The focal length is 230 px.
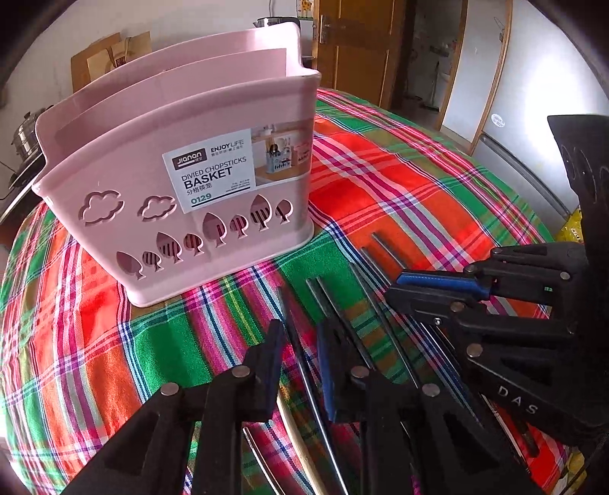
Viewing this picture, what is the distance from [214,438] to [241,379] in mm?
27

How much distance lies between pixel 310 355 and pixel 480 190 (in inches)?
10.54

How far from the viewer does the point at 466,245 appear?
16.3 cm

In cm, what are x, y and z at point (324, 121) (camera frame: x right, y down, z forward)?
(3.2, -20.9, 29.0)

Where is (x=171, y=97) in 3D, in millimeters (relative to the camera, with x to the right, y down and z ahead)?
(-69, -89, 85)

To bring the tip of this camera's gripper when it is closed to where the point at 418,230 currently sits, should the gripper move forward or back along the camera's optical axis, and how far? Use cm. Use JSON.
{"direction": "forward", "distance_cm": 3.8}

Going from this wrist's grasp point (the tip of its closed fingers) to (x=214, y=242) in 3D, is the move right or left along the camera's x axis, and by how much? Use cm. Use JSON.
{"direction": "left", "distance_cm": 5.0}

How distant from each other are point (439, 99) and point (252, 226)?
407.9cm

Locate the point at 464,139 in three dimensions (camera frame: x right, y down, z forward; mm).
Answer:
(1822, -1420, 1855)

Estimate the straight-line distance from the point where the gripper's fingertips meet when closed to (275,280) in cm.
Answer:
3.4

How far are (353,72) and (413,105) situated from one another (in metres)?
2.265

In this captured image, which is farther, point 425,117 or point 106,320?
point 425,117

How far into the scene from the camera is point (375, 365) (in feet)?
0.383

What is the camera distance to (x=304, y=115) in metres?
0.090

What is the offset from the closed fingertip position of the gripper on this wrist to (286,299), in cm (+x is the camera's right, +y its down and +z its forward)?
(-0.9, -1.5, 0.7)

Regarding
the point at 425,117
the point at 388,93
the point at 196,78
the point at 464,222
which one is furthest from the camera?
the point at 425,117

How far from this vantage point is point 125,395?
96mm

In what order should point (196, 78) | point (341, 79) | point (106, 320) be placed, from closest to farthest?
point (196, 78), point (106, 320), point (341, 79)

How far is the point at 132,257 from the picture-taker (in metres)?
0.107

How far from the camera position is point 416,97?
246.5cm

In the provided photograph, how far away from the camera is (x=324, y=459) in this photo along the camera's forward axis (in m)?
0.088

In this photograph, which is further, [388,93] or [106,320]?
[388,93]

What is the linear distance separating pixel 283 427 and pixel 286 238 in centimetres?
11.4

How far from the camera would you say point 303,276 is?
0.479 feet

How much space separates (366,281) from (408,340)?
0.150 feet

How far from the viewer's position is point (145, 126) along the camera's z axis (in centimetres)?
6.0

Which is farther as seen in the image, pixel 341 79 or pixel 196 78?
pixel 341 79
